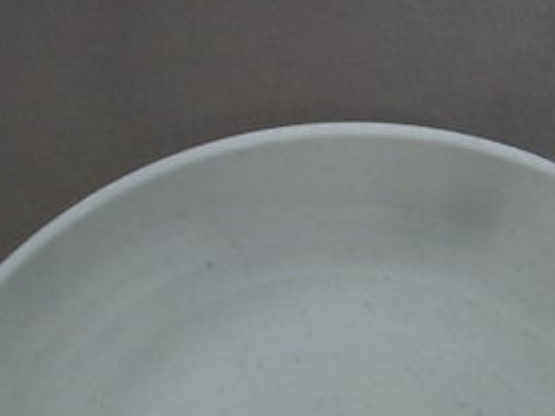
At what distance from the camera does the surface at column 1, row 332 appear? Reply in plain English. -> Looks like 0.187m.
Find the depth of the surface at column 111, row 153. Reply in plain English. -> Depth: 0.218m.
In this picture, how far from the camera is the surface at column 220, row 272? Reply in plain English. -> Its depth is about 0.200m.
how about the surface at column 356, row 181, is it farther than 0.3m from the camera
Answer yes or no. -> No
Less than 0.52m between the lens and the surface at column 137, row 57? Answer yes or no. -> Yes
